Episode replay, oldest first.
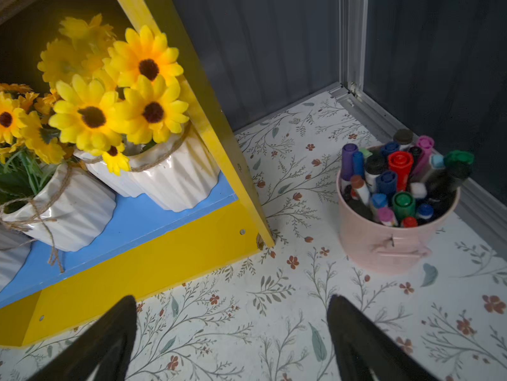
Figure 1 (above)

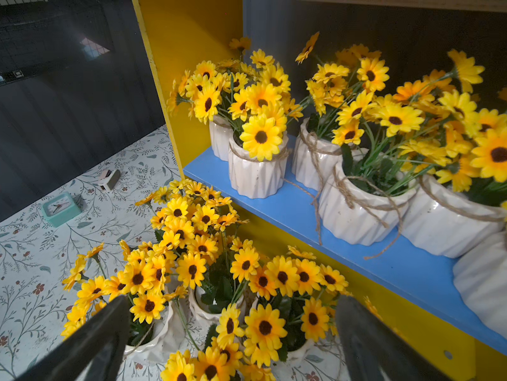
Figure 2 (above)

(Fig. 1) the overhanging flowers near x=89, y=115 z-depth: 0.113 m
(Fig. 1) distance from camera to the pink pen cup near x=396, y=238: 0.199 m
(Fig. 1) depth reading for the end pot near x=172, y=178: 0.201 m
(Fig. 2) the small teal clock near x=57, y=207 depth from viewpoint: 0.463 m
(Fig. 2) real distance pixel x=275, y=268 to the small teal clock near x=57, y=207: 0.530 m
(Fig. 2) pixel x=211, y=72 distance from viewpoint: 0.301 m
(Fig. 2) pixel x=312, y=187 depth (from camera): 0.349 m
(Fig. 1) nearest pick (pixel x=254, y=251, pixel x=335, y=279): Pixel x=335, y=279
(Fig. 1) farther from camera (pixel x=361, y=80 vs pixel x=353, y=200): Pixel x=361, y=80
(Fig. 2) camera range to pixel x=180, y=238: 0.269 m
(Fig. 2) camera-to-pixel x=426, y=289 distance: 0.257 m
